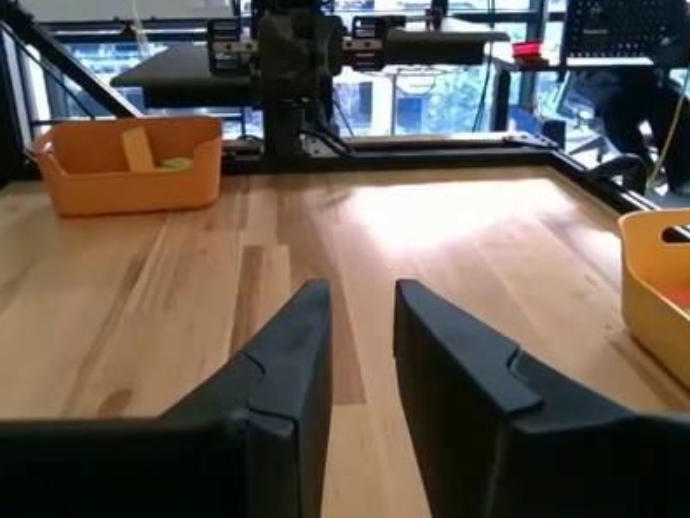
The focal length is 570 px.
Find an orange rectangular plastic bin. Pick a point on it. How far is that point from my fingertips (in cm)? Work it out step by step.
Where the fingertips would meet: at (370, 302), depth ≈ 10.9 cm
Orange rectangular plastic bin: at (93, 187), depth ≈ 59.8 cm
Forward = object depth - fingertip depth = 59.8 - 10.9 = 48.9 cm
Right of the fingertips ≈ -24.6 cm
Down from the fingertips ≈ -3.8 cm
Straight-line distance = √(forward² + right² + down²) = √(48.9² + (-24.6)² + (-3.8)²) = 54.9 cm
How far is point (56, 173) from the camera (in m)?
0.586
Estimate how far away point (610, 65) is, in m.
2.297
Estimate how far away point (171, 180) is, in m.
0.610
